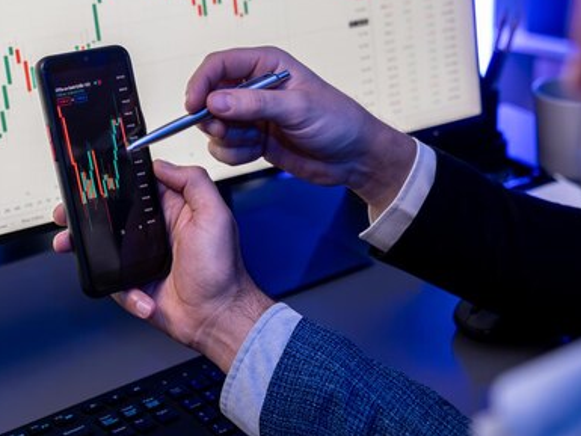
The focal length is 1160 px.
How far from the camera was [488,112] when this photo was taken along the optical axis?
117cm

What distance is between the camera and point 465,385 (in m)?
0.91

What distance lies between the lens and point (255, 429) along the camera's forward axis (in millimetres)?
799

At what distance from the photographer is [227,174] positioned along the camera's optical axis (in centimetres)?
101

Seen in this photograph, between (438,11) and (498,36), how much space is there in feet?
0.32

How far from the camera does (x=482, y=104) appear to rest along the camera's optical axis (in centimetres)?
114

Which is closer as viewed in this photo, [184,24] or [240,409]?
[240,409]

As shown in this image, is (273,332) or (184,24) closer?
(273,332)

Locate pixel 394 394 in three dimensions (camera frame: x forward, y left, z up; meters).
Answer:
(0.77, -0.07, -0.12)

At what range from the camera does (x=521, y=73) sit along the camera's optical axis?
145 cm

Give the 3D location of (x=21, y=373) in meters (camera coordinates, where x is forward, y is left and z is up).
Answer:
(0.96, 0.22, -0.13)

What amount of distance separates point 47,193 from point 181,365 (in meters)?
0.18

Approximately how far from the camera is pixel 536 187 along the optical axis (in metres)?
1.19

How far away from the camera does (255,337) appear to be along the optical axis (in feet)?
2.64

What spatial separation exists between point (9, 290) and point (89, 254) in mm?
245

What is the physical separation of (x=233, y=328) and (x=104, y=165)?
153 millimetres

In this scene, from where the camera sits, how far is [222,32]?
993 millimetres

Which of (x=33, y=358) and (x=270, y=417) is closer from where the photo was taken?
(x=270, y=417)

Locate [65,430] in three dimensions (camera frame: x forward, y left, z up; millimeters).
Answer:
(832, 161, -153)

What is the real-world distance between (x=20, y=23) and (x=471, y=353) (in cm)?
45

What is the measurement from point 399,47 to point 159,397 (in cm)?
41
